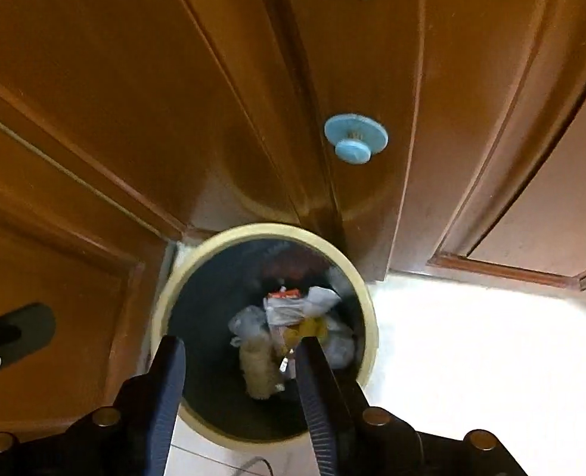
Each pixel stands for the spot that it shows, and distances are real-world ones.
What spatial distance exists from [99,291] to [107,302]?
3.0 centimetres

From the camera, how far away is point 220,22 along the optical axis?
184 mm

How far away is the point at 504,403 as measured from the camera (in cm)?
50.5

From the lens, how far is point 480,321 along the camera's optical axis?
553mm

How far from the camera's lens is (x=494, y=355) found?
53.2 centimetres

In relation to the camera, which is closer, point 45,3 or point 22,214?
point 45,3

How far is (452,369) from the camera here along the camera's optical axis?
0.538m

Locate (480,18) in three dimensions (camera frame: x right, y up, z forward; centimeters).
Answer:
(10.2, 11.2, 15.1)

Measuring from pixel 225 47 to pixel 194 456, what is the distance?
627mm

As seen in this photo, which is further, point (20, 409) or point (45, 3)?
point (20, 409)

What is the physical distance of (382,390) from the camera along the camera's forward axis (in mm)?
548

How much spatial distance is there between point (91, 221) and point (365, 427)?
509 millimetres

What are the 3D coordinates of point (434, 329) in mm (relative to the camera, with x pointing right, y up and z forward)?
(232, -142, 563)

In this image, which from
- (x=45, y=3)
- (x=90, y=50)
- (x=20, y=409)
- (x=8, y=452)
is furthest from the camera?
(x=20, y=409)

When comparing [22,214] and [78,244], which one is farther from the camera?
[78,244]

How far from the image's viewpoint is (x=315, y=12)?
0.170 metres

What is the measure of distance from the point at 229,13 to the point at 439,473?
0.216 m

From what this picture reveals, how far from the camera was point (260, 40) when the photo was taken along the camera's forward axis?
196mm

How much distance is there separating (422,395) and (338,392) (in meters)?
0.526

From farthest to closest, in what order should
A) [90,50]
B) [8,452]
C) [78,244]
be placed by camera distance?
[78,244] > [90,50] > [8,452]

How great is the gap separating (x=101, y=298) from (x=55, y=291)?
108 mm

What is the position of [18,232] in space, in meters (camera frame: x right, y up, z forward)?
(-0.327, 0.011, 0.364)

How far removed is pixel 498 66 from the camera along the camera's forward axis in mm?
180
